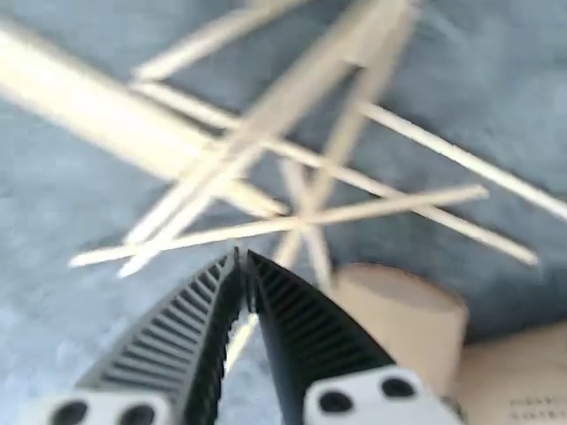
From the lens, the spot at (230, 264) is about 12 centimetres away.
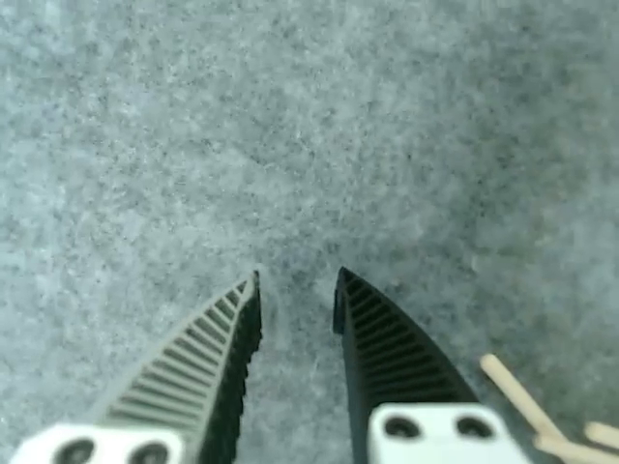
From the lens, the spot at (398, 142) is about 14 centimetres away.
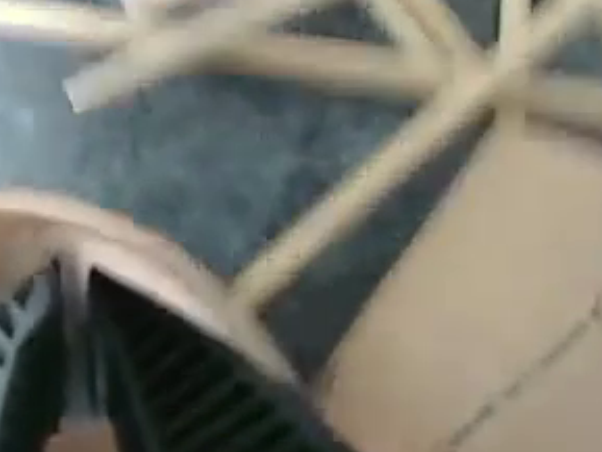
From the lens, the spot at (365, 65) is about 20 centimetres away.
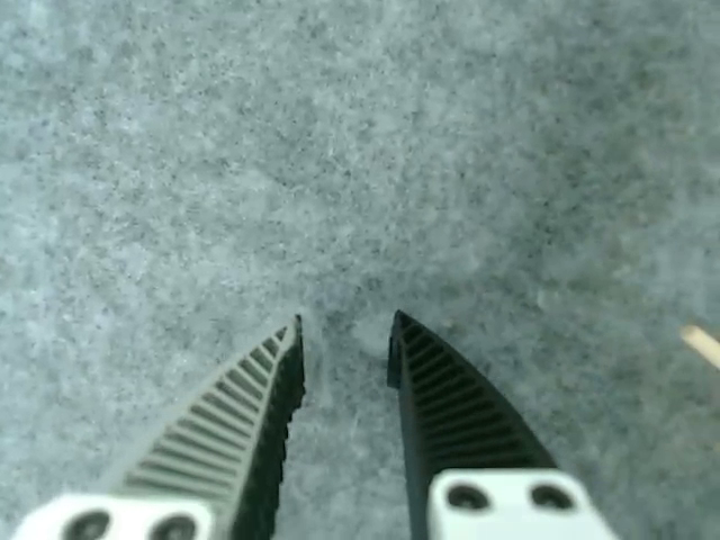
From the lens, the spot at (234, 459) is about 9 centimetres away.
